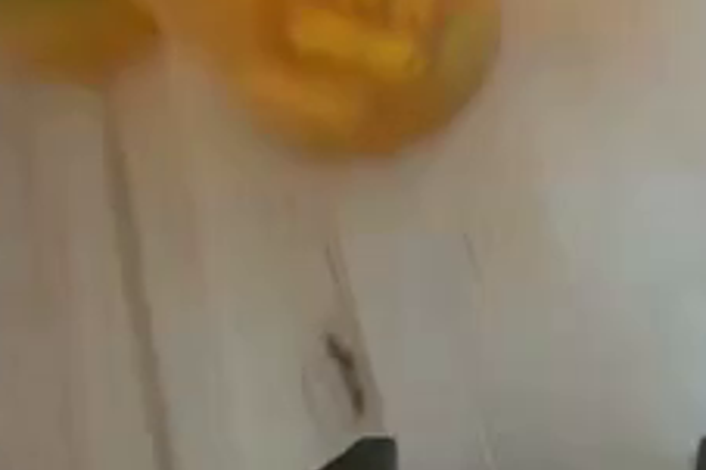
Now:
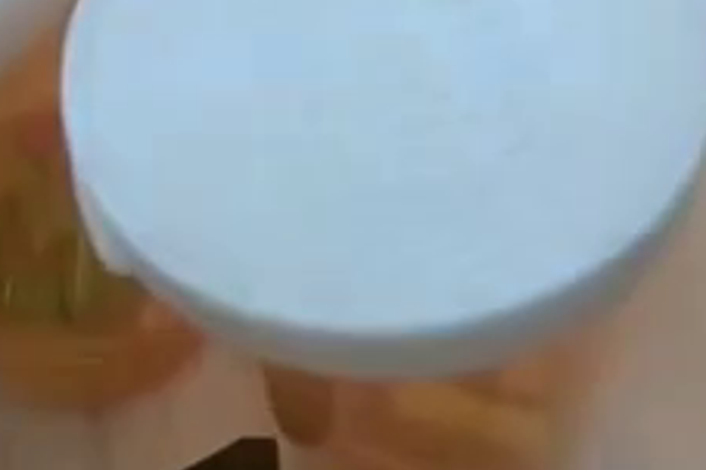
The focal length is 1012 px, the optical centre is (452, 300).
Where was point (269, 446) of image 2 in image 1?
on the gripper
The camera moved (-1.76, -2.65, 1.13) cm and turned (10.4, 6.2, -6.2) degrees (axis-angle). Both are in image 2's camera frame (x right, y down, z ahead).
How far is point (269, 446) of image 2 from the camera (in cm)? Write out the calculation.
Same point in image 1: it moves with the camera, so can't triangulate
Depth by eye: about 10.4 cm
